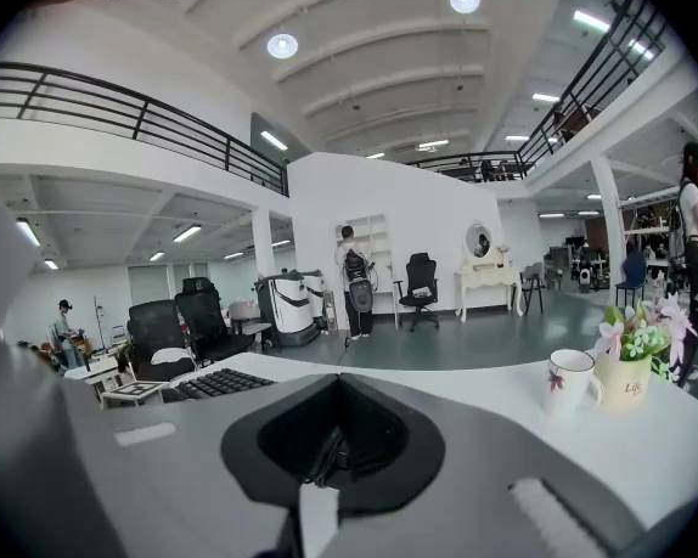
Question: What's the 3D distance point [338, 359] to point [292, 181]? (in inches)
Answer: About 141.0in.

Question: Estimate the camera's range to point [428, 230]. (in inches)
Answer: Approximately 114.8in.

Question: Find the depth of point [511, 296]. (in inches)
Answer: It's about 99.2in away.

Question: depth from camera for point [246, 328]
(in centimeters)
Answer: Close to 197.8cm.

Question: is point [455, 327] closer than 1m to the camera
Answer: No.

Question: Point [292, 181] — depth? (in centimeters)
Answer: It's roughly 358.0cm from the lens.

